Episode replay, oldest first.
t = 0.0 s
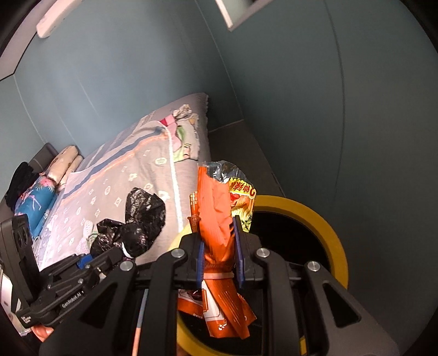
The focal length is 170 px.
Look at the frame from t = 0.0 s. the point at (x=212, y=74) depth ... 140.1 centimetres
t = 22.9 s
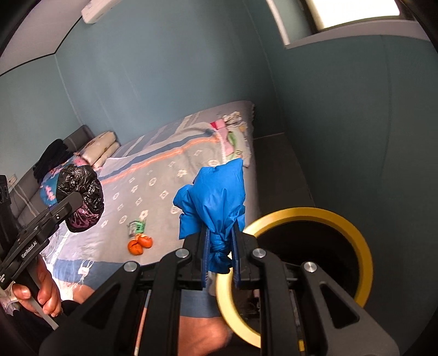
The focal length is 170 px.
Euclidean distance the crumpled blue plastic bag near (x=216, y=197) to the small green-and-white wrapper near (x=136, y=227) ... 55.3 centimetres
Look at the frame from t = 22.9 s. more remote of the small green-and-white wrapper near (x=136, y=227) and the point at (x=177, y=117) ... The point at (x=177, y=117)
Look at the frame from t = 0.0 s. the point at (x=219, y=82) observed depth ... 146.3 centimetres
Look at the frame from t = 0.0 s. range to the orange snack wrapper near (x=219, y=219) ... 10.8 centimetres
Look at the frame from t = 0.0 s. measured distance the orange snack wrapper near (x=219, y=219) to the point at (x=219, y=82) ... 166.2 centimetres
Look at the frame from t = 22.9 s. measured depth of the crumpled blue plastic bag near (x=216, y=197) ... 10.8 centimetres
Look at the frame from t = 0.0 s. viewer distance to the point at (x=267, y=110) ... 65.6 centimetres
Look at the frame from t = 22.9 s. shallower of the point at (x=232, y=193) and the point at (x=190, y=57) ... The point at (x=232, y=193)
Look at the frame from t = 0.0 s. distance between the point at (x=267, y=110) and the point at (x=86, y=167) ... 167.7 centimetres
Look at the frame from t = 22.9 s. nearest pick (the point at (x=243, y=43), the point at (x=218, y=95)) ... The point at (x=243, y=43)
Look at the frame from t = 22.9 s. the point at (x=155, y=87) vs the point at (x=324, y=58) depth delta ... 126.8 centimetres
